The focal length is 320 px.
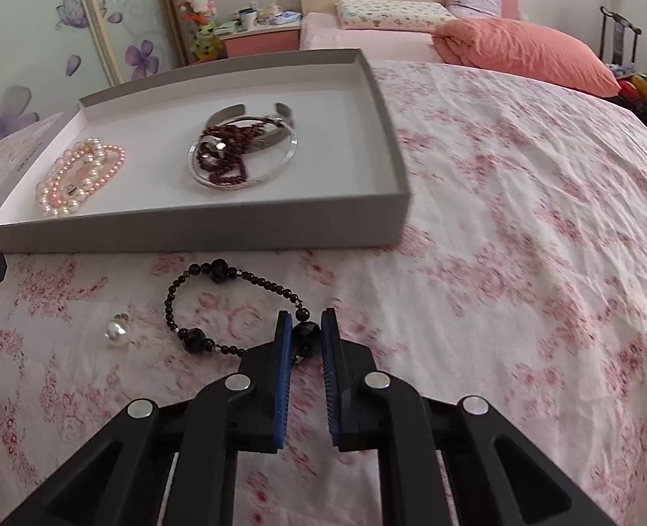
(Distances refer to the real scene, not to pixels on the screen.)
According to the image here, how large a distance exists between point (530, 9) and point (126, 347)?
8.948 feet

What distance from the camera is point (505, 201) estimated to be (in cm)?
16.7

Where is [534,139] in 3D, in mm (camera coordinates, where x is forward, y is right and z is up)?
(207, 176, 97)

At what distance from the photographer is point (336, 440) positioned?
0.068 metres

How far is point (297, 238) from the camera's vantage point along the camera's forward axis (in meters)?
0.145

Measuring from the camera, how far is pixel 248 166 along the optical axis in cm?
19.3

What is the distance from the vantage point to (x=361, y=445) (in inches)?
2.69

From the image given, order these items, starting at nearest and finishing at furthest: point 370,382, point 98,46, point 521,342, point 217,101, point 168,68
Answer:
point 370,382 < point 521,342 < point 217,101 < point 98,46 < point 168,68

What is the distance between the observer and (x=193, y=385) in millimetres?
116

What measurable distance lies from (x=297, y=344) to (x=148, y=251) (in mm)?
98

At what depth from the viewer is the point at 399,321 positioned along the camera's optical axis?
131mm

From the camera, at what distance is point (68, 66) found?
799mm

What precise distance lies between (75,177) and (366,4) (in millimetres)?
1841

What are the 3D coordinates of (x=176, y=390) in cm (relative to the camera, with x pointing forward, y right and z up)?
(11.5, -6.0, -5.4)

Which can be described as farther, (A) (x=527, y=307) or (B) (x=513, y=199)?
(B) (x=513, y=199)

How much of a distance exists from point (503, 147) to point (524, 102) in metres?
0.119

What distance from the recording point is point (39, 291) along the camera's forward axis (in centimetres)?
14.4

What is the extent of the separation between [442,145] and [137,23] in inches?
74.58

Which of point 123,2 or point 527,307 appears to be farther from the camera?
point 123,2

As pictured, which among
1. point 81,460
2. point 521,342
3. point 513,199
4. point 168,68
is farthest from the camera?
point 168,68

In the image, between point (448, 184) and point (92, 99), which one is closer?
point (448, 184)

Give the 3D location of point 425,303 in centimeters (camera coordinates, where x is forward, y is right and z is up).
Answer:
(13.5, 4.5, -1.8)

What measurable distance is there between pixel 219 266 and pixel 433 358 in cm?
10.2
